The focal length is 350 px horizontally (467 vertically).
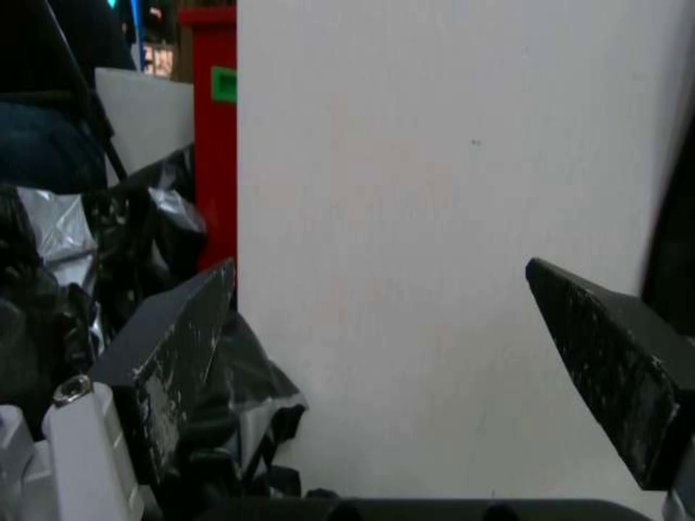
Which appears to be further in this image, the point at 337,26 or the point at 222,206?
the point at 222,206

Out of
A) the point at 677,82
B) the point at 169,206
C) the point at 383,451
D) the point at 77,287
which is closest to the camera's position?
the point at 677,82

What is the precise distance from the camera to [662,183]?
1.088ft

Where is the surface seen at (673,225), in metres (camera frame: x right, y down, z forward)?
(0.301, -0.024, 0.329)

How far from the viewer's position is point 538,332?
0.393m

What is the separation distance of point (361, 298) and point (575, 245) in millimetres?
234

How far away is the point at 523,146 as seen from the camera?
354 mm

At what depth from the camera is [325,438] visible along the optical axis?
502 mm

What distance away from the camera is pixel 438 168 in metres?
0.380

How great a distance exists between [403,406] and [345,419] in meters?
0.083

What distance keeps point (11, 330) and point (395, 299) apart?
1.303ft

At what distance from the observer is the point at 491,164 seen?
1.199 ft

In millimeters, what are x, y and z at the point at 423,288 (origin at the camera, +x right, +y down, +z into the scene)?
(85, 24, 414)

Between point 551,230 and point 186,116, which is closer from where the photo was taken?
point 551,230

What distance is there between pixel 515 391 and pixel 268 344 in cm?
31.6

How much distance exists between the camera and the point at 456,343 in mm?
419

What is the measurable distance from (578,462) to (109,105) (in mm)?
915

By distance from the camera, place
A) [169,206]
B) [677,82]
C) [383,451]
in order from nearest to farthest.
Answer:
[677,82]
[383,451]
[169,206]

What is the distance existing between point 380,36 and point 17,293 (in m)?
0.430

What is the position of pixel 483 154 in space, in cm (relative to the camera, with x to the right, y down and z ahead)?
(13.8, -8.2, 36.5)

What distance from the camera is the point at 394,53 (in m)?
0.365

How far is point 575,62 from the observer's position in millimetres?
327

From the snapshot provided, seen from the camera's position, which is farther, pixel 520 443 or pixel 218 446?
pixel 520 443
